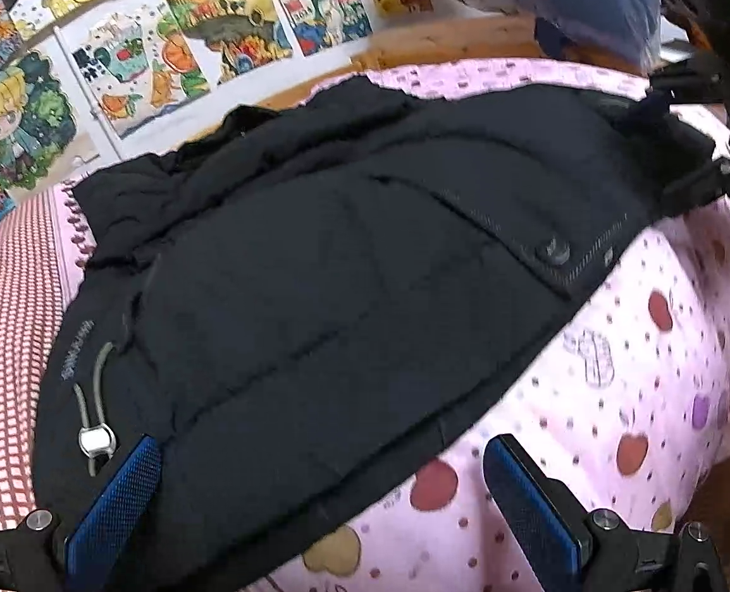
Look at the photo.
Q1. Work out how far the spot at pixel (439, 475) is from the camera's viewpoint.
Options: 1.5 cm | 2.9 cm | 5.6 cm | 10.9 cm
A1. 10.9 cm

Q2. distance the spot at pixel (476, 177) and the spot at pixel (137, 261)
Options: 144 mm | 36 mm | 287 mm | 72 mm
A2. 287 mm

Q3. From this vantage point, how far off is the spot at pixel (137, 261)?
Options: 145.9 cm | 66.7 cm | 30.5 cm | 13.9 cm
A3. 30.5 cm

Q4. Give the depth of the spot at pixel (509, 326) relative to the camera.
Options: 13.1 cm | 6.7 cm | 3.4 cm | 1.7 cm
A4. 13.1 cm

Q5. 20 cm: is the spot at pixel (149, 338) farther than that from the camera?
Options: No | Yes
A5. No

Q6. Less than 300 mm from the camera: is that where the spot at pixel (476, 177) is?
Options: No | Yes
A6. Yes

